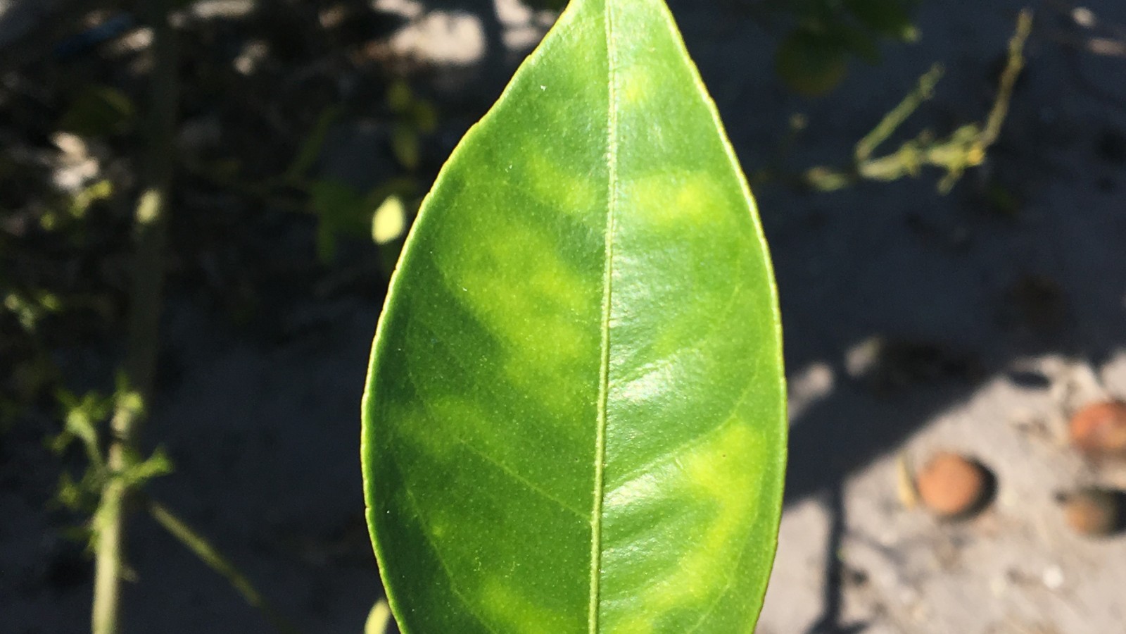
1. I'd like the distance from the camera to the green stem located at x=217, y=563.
Judging by eye, the green stem located at x=217, y=563 is 18.2 in from the camera.
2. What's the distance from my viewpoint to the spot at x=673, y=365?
The estimated depth of the spot at x=673, y=365 from the camera is 10.7 in.
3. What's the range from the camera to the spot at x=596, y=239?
Measured from the camera, the spot at x=596, y=239 is 10.6 in away.
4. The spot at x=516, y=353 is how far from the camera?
Measured from the camera, the spot at x=516, y=353 is 10.7 in away.
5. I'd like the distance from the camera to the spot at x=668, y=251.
From where the picture was taken, the spot at x=668, y=251 is about 10.5 in away.
